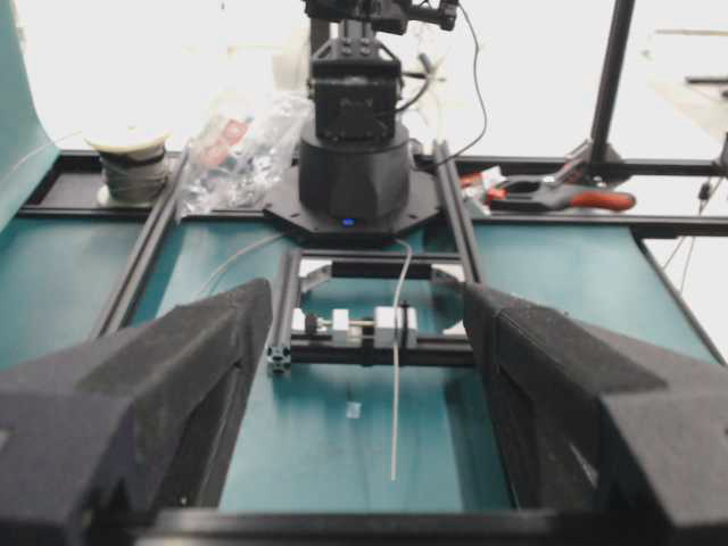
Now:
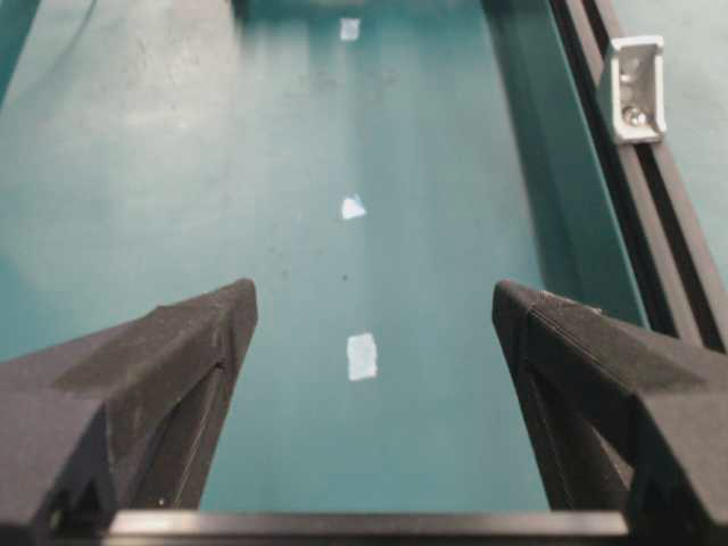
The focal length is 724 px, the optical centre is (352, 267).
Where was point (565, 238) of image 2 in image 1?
out of view
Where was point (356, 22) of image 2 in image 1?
[358, 404]
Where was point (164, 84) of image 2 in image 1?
hidden
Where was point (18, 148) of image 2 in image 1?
hidden
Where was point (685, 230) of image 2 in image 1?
out of view
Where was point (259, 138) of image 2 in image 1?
[287, 488]
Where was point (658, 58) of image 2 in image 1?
hidden
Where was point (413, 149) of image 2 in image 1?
[392, 506]
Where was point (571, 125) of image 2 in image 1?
[500, 497]
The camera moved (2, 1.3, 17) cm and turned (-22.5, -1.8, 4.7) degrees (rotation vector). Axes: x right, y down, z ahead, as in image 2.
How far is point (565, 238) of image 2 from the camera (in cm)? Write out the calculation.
Same point in image 1: out of view, so can't triangulate
Depth by eye ≈ 28.8 cm
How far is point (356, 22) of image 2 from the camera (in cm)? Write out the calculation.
Same point in image 1: (358, 404)
Lens distortion: small
Without the rotation = (358, 404) rotated by (22.5, 1.8, -4.7) degrees = (381, 114)
Disparity in y = 114 − 22 = 92 px
Pixels from centre = 114 − 267 = -153 px
Depth = (focal length × move down − pixels from centre × move ahead) / disparity = (724 × 1.3 − (-153) × 17) / 92 = (941.2 − (-2601)) / 92 = 3542.2 / 92 = 38.5 cm
